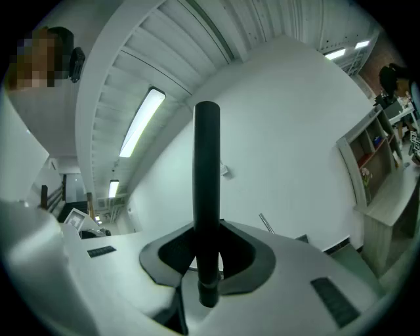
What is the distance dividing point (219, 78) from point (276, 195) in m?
1.55

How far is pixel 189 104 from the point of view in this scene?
129.5 centimetres

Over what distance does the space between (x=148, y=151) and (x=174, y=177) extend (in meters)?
1.00

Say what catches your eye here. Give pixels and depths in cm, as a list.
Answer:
- black round tube (206,197): 7.4 cm

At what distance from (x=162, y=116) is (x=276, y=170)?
5.621 feet

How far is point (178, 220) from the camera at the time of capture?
1.40 metres

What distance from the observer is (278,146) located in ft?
2.52

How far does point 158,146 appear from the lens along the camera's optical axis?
166.0cm

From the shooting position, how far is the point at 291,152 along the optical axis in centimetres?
71.2

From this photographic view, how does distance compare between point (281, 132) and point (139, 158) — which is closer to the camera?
point (281, 132)

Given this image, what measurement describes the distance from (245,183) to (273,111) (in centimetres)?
75.7

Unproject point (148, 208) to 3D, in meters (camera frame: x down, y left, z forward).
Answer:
(0.880, 1.385, 1.912)

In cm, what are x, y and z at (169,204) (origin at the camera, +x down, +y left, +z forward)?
(56.9, 66.1, 150.1)

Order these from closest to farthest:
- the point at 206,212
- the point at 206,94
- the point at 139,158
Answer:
the point at 206,212 < the point at 206,94 < the point at 139,158

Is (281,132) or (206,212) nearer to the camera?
(206,212)

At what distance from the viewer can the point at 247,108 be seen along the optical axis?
0.90 m

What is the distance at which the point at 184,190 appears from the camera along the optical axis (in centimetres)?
132.5

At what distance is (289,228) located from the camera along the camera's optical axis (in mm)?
694
